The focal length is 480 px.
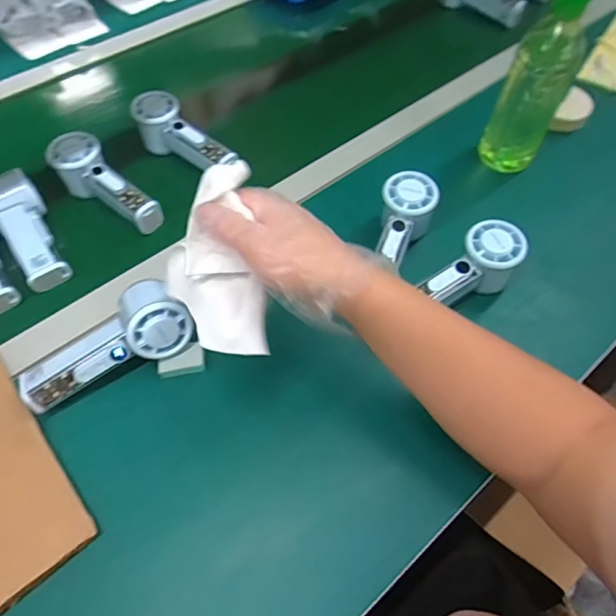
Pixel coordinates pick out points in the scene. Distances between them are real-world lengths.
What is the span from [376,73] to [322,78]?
0.426 ft

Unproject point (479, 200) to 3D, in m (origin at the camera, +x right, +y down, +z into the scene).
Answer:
(0.293, -0.185, 0.819)

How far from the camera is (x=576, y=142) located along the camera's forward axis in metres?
0.874

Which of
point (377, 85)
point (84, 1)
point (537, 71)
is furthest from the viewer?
point (377, 85)

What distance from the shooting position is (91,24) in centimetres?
80.0

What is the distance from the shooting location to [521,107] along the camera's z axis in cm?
52.3

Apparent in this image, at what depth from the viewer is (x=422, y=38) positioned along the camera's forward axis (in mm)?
881

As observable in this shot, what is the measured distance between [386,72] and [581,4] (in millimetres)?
562

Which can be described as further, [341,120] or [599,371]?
[341,120]

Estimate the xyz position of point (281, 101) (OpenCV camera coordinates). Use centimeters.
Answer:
(-6.2, -47.8, 110.8)

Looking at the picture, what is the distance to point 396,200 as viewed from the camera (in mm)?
502

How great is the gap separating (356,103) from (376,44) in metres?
0.129

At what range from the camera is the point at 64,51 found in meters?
0.779

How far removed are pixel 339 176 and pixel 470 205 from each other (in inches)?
11.66

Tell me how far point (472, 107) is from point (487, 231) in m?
0.338

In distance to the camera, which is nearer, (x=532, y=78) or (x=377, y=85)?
(x=532, y=78)

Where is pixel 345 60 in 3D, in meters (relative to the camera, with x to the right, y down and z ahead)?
(0.078, -0.516, 0.999)

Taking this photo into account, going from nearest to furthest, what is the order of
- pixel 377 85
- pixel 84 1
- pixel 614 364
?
pixel 84 1 → pixel 614 364 → pixel 377 85

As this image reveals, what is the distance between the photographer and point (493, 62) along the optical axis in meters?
0.716

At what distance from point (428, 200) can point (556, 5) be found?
0.229m

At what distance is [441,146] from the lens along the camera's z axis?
2.630 ft

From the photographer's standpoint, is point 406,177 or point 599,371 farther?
point 599,371

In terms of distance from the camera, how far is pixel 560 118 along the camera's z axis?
2.264 ft
